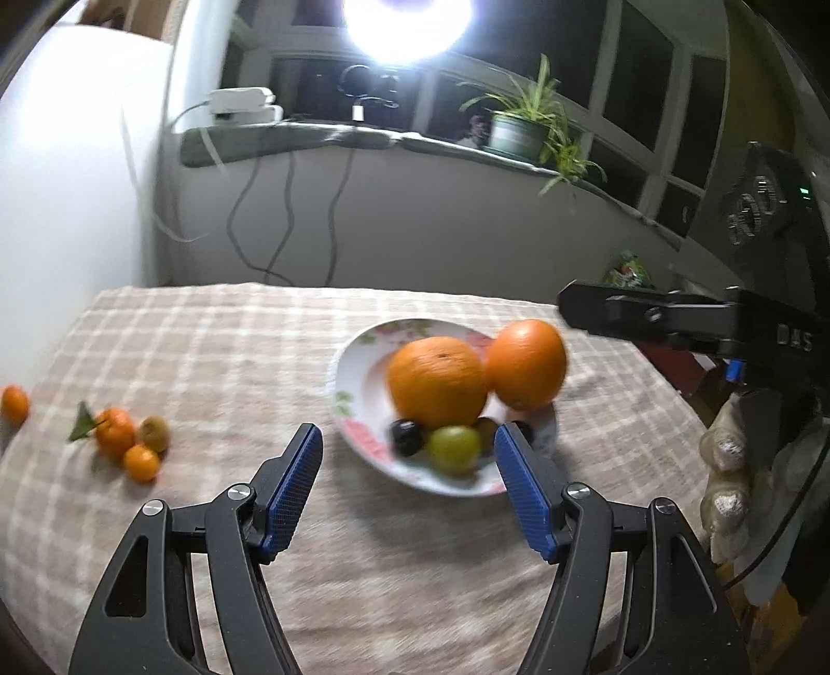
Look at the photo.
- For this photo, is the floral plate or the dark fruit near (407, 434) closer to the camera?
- The dark fruit.
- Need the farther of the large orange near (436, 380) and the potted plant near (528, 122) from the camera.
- The potted plant.
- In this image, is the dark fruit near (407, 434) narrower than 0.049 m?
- Yes.
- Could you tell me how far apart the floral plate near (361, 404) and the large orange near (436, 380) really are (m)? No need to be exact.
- 0.06 m.
